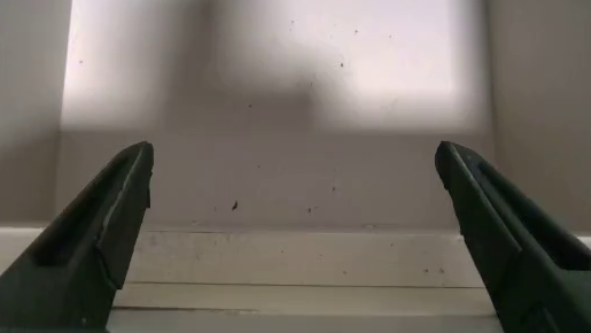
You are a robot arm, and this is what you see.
[request] Along the viewing direction, how far away is point x=404, y=6 (centimeters)? Digits only.
[reply] 29.5
[request] In three-dimensional space, how far apart are point x=331, y=146 and point x=417, y=70 (centimeters)? Digits only.
[reply] 9.1
[request] How far back from the lens is point x=355, y=75 (centimeters)? Digits only.
[reply] 28.3
[request] What's the distance to point x=331, y=146 from the camera position (centimeters)? Digits only.
[reply] 27.0
[request] So how far away from us is point x=483, y=113 in this picture (centimeters)? Digits only.
[reply] 28.9
[request] Tell me the distance from the camera to point x=420, y=55. Use centimeters. Digits only.
[reply] 28.9
